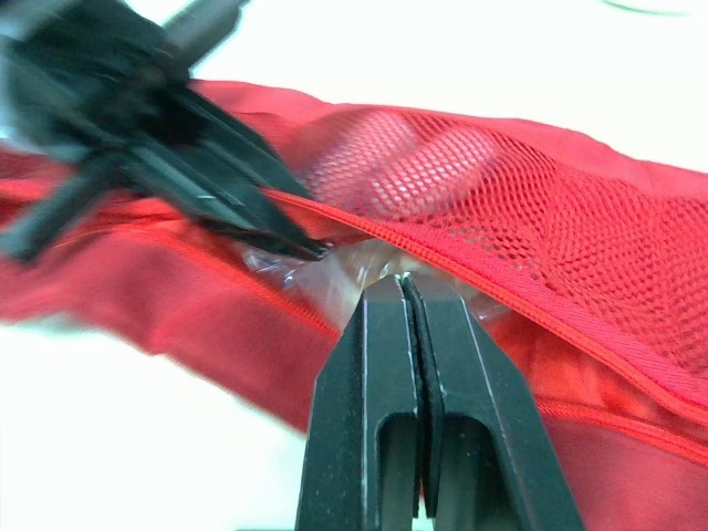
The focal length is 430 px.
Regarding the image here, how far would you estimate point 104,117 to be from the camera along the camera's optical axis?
0.405 ft

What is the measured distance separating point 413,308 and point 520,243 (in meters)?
0.070

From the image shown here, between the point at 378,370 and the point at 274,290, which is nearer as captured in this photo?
the point at 378,370

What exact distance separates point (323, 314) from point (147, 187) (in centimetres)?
6.9

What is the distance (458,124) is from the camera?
0.161 meters

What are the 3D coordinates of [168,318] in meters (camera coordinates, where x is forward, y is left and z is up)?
(0.154, 0.066, -0.018)

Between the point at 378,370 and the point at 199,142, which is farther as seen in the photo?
the point at 199,142

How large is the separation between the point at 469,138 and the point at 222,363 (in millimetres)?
117

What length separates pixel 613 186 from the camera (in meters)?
0.159

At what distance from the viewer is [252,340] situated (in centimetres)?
14.7

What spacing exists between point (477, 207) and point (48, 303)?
16.1cm

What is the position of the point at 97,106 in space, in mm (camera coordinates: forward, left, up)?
(120, 72, 45)

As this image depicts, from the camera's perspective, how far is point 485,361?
6.5 centimetres

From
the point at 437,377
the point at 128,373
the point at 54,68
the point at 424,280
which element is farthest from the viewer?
the point at 128,373

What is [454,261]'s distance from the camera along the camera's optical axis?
11.3 centimetres

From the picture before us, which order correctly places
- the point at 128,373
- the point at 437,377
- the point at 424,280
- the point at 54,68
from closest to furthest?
the point at 437,377
the point at 424,280
the point at 54,68
the point at 128,373

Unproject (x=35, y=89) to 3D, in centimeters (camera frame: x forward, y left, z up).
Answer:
(11.6, 8.6, 4.8)

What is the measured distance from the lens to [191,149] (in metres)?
0.139

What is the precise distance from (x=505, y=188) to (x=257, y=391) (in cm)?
10.8

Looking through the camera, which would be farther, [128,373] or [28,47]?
[128,373]

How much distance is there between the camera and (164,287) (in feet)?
0.509

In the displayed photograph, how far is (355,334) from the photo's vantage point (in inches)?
2.76
